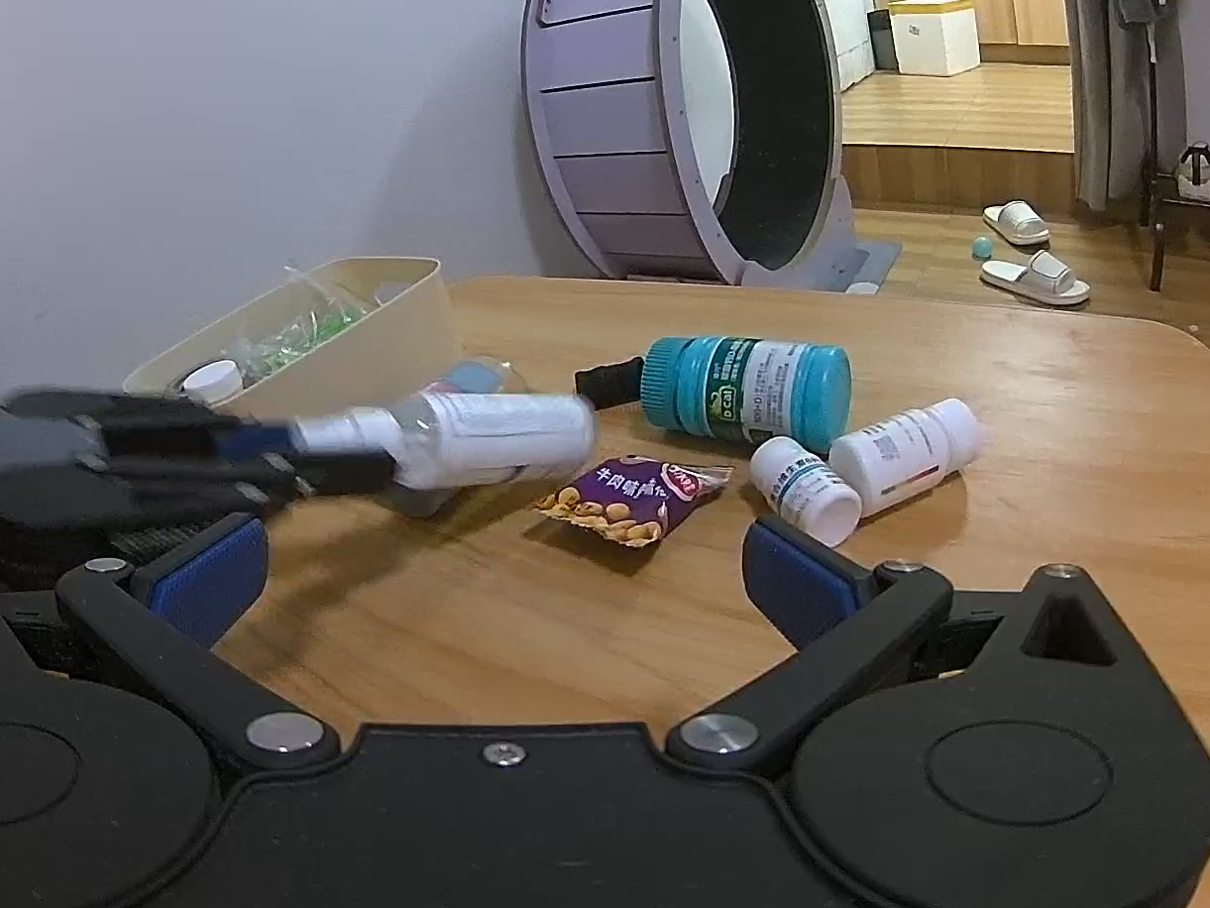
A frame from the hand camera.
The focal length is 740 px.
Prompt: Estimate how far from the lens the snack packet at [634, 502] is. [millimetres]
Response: 289 millimetres

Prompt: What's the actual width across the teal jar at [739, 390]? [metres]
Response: 0.044 metres

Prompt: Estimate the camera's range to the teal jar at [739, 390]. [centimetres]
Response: 30.3 centimetres

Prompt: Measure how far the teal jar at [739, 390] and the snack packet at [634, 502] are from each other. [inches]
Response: 2.6 inches

